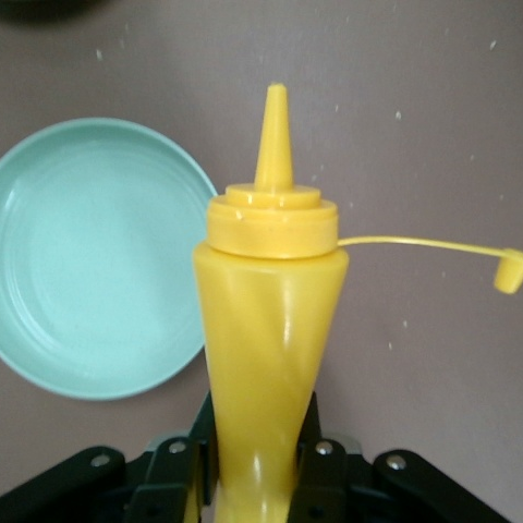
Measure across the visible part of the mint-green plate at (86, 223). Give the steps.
True span ≈ 19.8 cm
Edge pixels: (74, 396), (96, 118)
Span in the image = √((96 − 74)² + (396 − 118)²) = 279 px
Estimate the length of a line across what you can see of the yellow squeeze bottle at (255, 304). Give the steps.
True span ≈ 3.7 cm
Edge pixels: (199, 291), (330, 323)
Span in the image = √((330 − 199)² + (323 − 291)²) = 135 px
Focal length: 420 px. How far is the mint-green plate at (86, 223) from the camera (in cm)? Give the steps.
Depth = focal length × true span / span in the image = 420 × 19.8 / 279 = 29.8 cm
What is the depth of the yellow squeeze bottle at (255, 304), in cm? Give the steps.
Depth = focal length × true span / span in the image = 420 × 3.7 / 135 = 11.5 cm
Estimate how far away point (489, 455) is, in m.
0.310
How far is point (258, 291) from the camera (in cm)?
10.7
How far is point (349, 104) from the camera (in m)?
0.316
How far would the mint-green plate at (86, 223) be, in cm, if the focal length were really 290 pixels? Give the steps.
Depth = focal length × true span / span in the image = 290 × 19.8 / 279 = 20.6 cm
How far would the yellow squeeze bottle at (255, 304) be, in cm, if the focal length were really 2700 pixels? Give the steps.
Depth = focal length × true span / span in the image = 2700 × 3.7 / 135 = 74.0 cm
